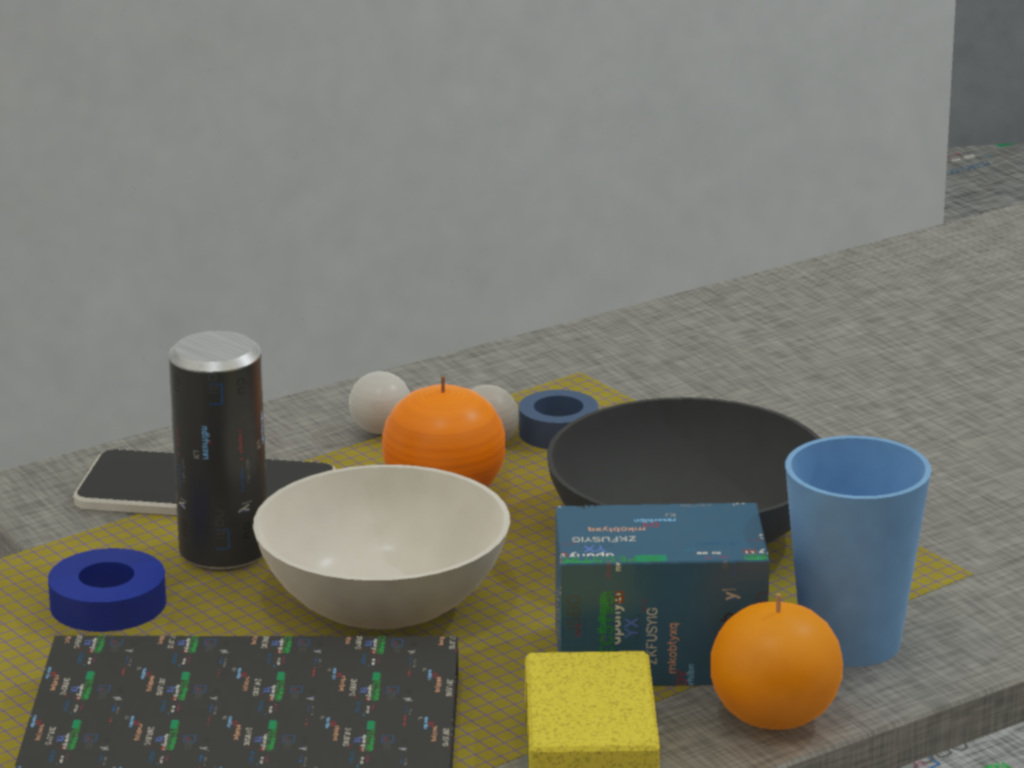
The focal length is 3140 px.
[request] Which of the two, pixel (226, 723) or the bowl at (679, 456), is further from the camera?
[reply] the bowl at (679, 456)
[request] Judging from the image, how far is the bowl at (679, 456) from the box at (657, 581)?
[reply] ~26 cm
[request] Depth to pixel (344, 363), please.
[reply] ~236 cm
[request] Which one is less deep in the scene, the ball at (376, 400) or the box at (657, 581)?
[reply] the box
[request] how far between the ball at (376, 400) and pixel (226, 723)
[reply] ~40 cm
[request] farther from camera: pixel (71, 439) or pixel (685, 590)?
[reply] pixel (71, 439)
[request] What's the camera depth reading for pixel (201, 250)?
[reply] ~226 cm
